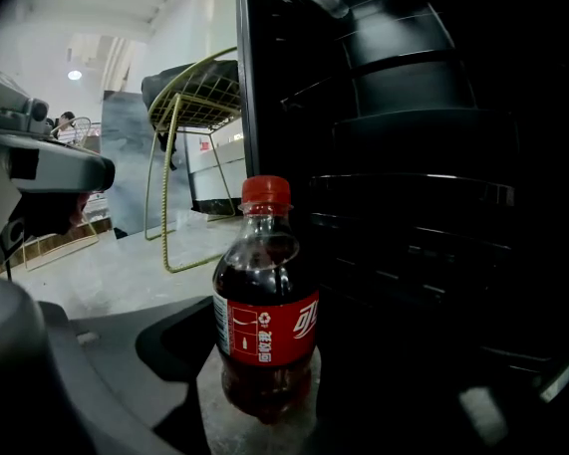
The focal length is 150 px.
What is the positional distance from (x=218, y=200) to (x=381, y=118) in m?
0.84

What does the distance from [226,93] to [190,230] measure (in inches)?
20.50

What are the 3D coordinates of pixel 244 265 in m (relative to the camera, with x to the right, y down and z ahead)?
(-0.018, 0.017, 0.066)

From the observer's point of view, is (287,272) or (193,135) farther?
(193,135)

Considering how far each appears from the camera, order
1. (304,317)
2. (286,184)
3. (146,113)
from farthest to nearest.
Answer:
1. (146,113)
2. (286,184)
3. (304,317)

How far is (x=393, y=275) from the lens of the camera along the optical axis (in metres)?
0.14

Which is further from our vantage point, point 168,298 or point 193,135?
point 193,135

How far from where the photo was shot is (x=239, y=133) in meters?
0.68

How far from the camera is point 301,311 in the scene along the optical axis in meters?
0.06

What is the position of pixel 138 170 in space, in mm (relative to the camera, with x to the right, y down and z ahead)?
(-764, -304, 553)

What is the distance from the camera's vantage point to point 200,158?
0.79 metres

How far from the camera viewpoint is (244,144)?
0.17 metres

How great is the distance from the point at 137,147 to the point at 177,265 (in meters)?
0.78

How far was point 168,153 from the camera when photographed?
25.1 cm

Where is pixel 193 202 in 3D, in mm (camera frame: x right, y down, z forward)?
(-626, -174, 927)

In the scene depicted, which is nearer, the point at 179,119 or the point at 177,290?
the point at 177,290

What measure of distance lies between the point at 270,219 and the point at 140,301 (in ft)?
0.93

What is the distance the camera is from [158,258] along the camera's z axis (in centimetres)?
32.6

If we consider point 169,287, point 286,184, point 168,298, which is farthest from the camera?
point 169,287

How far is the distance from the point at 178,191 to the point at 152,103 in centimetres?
63.3

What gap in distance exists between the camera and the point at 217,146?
73.1 cm

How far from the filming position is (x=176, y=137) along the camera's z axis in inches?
28.41

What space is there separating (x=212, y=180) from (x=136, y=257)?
607 mm
